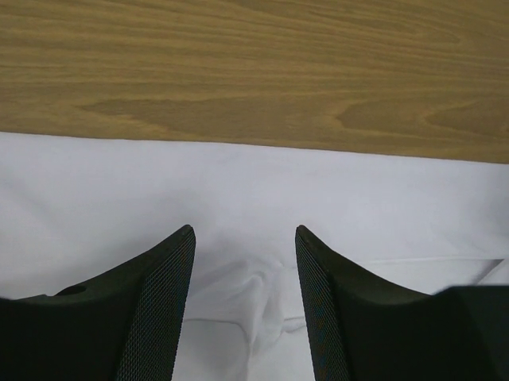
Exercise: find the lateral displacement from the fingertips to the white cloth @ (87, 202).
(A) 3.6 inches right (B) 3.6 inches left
(B)
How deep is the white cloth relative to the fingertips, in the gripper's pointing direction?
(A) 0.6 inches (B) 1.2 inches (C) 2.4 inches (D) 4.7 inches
(B)
